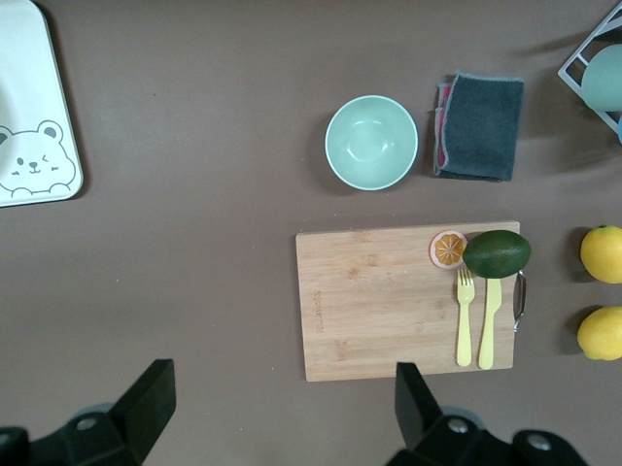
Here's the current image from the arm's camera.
Q: Along the approach axis only, how far from the fingertips to the cutting board at (379, 306) in centimeters? Roughly is fine. Leave out the unit.
A: 40
Q: If you want to line up with the green bowl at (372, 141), is it a left or a right move?
A: right
Q: Determine the axial distance between the fingertips and the green bowl. (in centimeters) Roughly is fine. Leave out the unit.
A: 38
Q: Which way to the cutting board at (379, 306) from the tool tip, left or right?
A: right
Q: In the wrist cam, what up/down offset separates the end effector's pointing axis from the green bowl in centimeters? Roughly is fine. Leave out the unit. Positive means down.
A: -15
